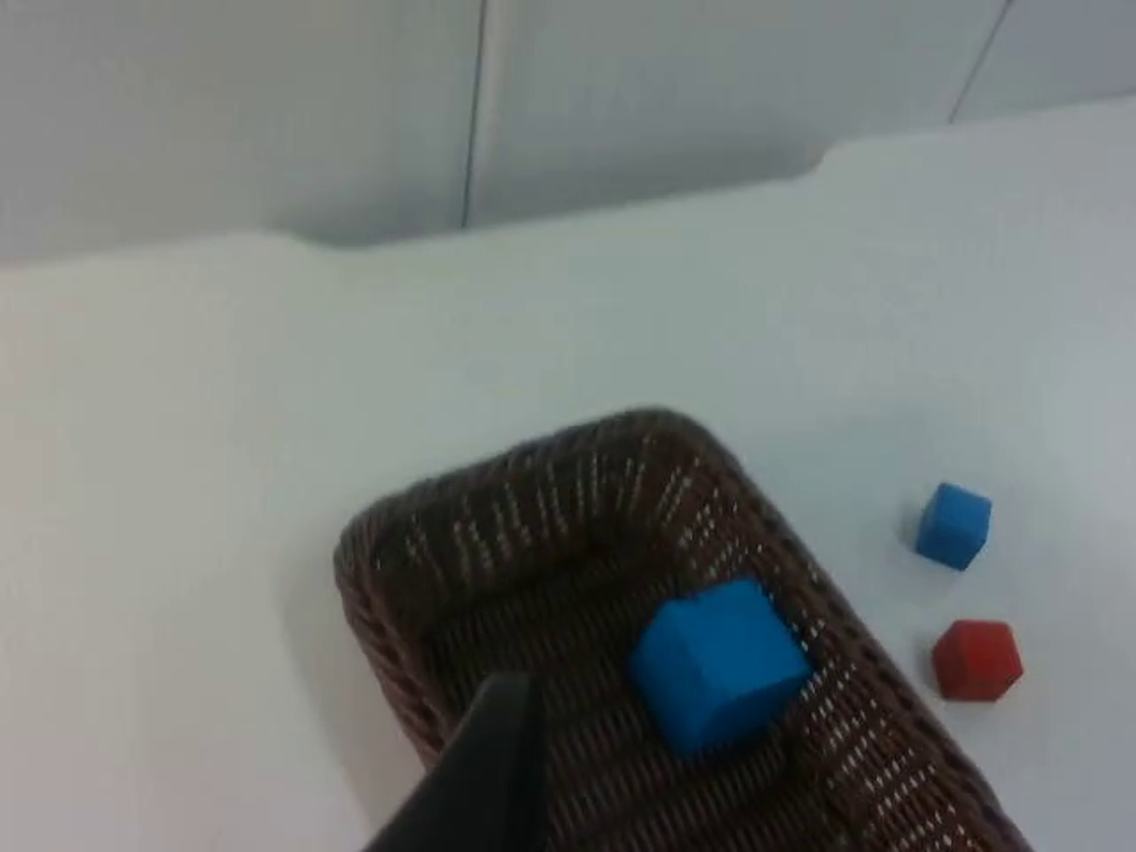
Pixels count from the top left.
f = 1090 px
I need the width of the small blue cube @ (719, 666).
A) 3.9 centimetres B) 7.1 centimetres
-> B
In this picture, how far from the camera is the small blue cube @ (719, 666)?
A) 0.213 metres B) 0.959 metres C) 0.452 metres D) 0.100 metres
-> C
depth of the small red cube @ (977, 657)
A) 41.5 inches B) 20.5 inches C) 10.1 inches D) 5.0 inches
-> B
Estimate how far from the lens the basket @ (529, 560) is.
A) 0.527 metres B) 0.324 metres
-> A
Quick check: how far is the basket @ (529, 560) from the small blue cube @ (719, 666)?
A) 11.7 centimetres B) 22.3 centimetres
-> A
